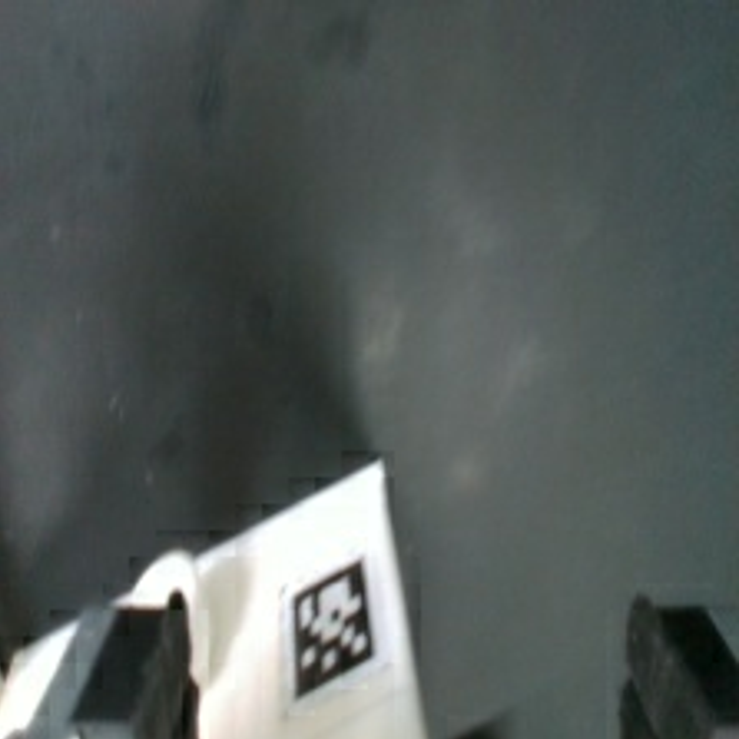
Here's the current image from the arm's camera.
depth to point <618, 38> (cm): 13.6
point <412, 74> camera distance (cm): 12.9
farther from camera (point <240, 634> vs point <28, 41>): point <240, 634>
camera-to-point <316, 91> distance (cm): 12.6
lens-to-point <127, 488> distance (cm): 14.7
point <323, 150> z distance from camera (cm): 13.1
Euclidean point <127, 488>–point <316, 91> (cm): 8.1
spatial distance point <412, 74> to point <28, 41> (cm): 8.6
